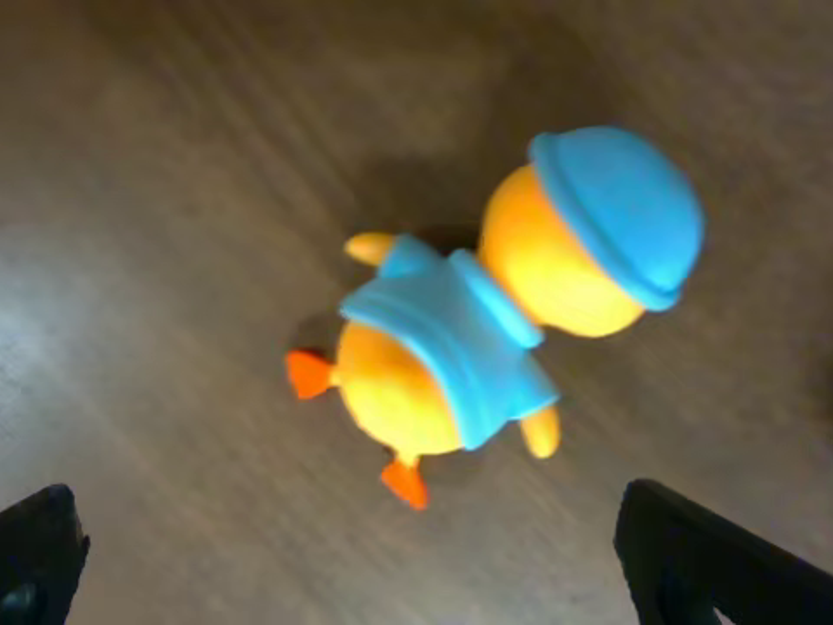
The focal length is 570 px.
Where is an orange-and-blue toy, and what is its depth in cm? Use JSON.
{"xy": [594, 223], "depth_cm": 12.7}
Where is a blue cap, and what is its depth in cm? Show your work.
Position in the image: (618, 188)
Opposite edges: (570, 132), (687, 275)
Span in the image = sqrt((687 - 570)**2 + (275 - 132)**2) = 185 px
Physical span ~ 4.4 cm
Depth = focal length * physical span / span in the image = 570 * 4.4 / 185 = 13.6 cm
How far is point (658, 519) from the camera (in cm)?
8.4
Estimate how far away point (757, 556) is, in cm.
6.6
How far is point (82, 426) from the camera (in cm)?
20.3
